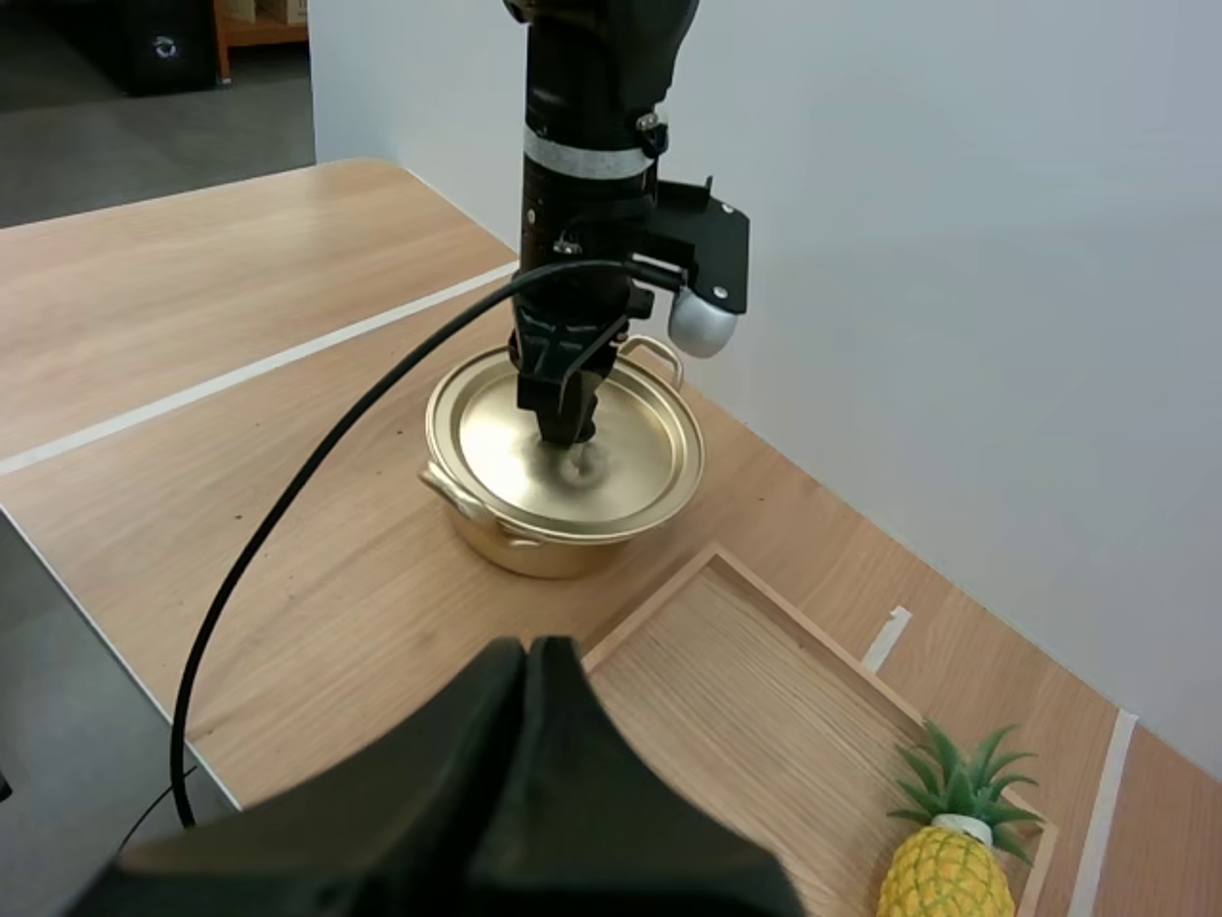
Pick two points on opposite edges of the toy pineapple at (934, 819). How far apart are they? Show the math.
True span ≈ 5.9 cm
Edges: (892, 814), (1007, 830)
Span in pixels = √((1007 − 892)² + (830 − 814)²) = 116 px
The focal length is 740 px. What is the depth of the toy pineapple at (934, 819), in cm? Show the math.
Depth = focal length × true span ÷ span in pixels = 740 × 5.9 ÷ 116 = 37.6 cm
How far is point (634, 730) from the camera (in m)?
0.409
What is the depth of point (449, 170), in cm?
71.5
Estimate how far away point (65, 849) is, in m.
0.894
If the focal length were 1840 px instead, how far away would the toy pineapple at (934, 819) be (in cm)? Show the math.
Depth = focal length × true span ÷ span in pixels = 1840 × 5.9 ÷ 116 = 93.6 cm
